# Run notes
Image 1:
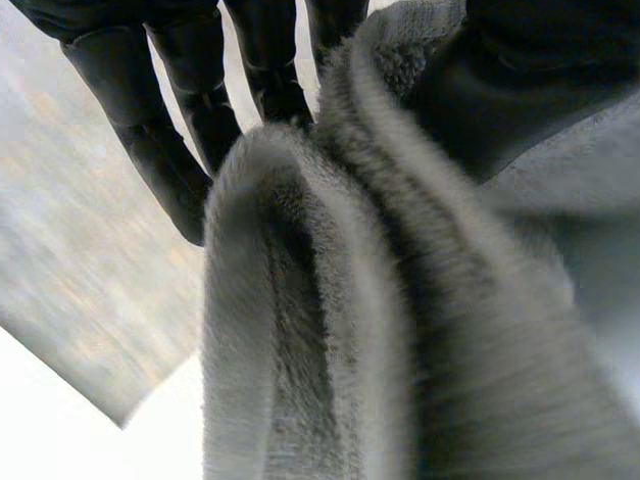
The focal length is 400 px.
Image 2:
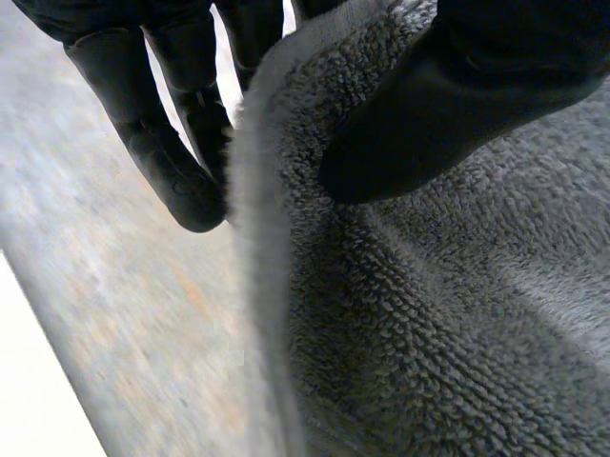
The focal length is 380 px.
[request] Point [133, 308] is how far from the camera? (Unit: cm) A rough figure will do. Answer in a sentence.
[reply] The distance from the camera to point [133, 308] is 58 centimetres.
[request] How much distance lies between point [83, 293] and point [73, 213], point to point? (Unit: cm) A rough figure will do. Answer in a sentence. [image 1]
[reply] Taking depth into account, point [83, 293] and point [73, 213] are 13 centimetres apart.
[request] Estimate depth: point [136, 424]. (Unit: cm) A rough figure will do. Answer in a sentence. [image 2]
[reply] The distance between the lens and point [136, 424] is 54 centimetres.
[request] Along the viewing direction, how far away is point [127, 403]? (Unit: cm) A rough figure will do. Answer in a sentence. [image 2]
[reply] Point [127, 403] lies at roughly 54 centimetres from the camera.
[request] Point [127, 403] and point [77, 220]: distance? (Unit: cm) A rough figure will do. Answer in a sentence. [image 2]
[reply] The actual distance between point [127, 403] and point [77, 220] is close to 31 centimetres.
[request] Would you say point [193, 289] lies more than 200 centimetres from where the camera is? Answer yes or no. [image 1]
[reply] No
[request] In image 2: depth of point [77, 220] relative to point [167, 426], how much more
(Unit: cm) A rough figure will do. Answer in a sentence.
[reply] Taking point [167, 426] as the reference, point [77, 220] is farther away by 9 centimetres.
